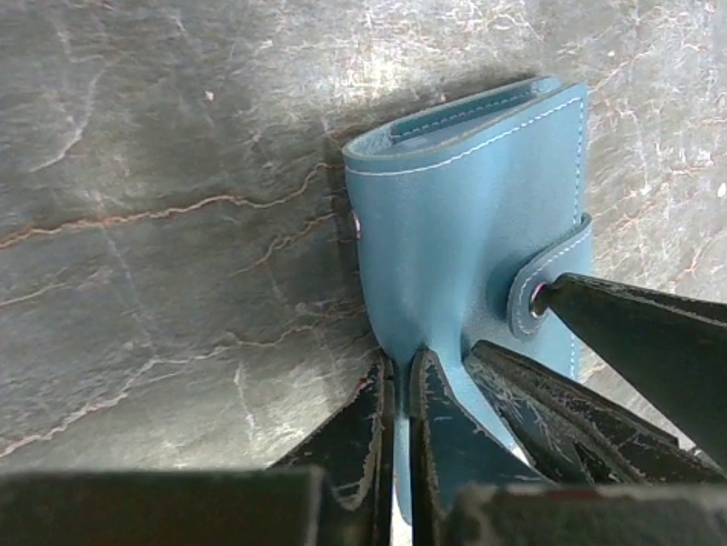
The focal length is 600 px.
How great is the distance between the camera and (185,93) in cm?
11.2

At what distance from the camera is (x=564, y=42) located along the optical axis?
166 millimetres

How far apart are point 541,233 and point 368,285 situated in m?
0.051

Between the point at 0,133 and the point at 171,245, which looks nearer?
the point at 0,133

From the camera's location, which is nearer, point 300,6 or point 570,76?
point 300,6

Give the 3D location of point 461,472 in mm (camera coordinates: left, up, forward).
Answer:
(-13, -26, 76)

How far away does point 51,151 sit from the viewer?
0.102m

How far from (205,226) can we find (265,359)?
0.034m

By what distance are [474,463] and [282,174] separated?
0.074m

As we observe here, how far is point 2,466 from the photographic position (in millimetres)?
112

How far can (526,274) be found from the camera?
0.150 metres

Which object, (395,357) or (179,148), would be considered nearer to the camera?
(179,148)

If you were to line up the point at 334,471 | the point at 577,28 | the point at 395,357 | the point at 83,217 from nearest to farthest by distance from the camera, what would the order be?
the point at 334,471 < the point at 83,217 < the point at 395,357 < the point at 577,28

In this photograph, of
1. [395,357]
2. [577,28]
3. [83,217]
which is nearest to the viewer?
[83,217]

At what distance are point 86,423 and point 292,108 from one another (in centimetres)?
7.4

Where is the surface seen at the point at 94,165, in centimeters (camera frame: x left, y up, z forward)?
(4.6, 1.8, 10.7)

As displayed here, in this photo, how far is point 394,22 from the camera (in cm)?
13.3

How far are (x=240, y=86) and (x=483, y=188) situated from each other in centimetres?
5.4

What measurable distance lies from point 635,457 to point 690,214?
170 millimetres

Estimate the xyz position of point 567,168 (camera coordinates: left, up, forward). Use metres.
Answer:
(-0.052, 0.027, 0.151)

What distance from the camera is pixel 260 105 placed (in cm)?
12.0

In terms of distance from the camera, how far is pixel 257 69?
0.118 m

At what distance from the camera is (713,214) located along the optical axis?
25.4 cm
